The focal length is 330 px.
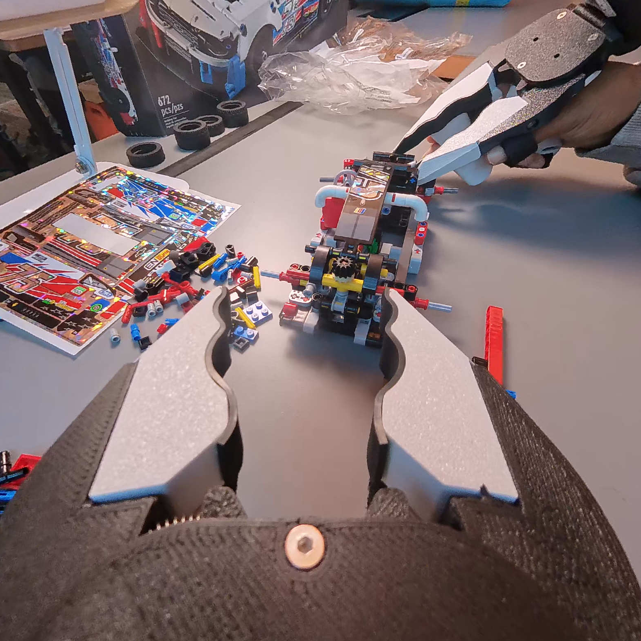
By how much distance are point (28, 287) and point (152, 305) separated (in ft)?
0.342

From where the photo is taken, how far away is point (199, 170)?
387mm

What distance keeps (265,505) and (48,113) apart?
94.66 inches

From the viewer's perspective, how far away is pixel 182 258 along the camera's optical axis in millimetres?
269

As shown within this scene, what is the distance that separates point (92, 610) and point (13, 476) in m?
0.173

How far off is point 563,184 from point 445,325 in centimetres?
25.0

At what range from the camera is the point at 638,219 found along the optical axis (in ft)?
1.022

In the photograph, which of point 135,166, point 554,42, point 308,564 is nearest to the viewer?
point 308,564

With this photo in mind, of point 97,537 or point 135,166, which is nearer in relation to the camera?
point 97,537

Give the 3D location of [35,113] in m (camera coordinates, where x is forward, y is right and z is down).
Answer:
(1.491, -1.340, -0.967)

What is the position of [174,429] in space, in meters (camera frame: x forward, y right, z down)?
(0.071, -0.032, 0.024)

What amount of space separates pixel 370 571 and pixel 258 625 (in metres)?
0.016

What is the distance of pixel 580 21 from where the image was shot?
24.8cm

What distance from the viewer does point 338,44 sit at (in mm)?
562

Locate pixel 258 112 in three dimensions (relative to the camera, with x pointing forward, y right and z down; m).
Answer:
(0.508, -0.098, -0.322)

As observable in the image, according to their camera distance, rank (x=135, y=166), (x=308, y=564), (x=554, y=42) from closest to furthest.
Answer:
(x=308, y=564)
(x=554, y=42)
(x=135, y=166)

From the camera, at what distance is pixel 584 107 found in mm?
267

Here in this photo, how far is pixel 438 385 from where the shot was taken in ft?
0.282

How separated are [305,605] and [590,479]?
7.36 inches

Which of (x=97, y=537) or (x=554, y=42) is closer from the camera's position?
(x=97, y=537)

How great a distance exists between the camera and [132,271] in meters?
0.267

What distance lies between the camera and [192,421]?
0.073 meters
